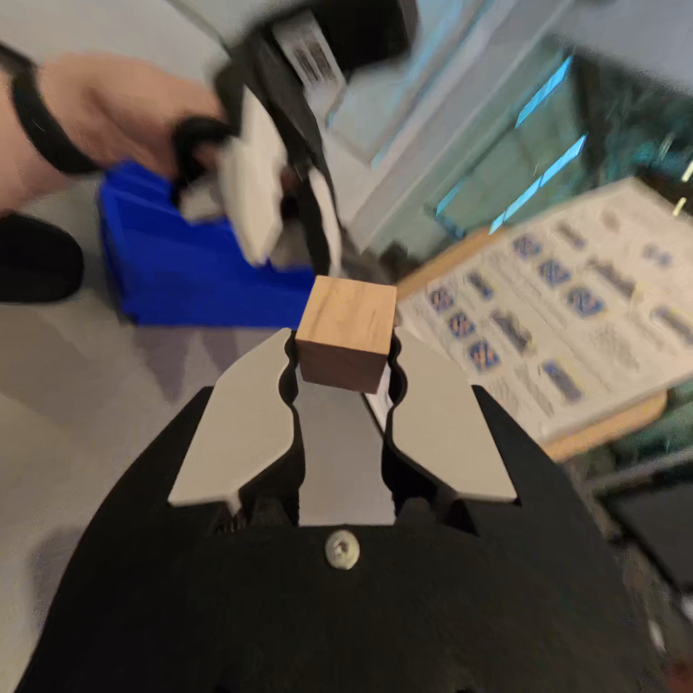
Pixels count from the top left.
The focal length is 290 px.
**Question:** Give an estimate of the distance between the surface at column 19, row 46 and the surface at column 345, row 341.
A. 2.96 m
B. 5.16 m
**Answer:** A

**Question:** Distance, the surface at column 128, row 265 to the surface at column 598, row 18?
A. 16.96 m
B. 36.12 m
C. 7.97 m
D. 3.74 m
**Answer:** D

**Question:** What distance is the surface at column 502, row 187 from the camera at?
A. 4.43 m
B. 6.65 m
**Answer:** A

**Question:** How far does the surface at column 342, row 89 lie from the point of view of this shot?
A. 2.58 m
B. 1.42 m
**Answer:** A

